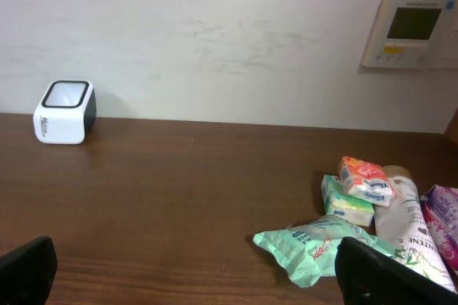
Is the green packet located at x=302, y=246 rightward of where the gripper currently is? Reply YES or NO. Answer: YES
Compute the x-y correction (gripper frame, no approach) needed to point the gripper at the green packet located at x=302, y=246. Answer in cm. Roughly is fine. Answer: right by 11 cm / down by 12 cm
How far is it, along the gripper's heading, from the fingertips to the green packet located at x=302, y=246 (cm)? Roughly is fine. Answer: 13 cm
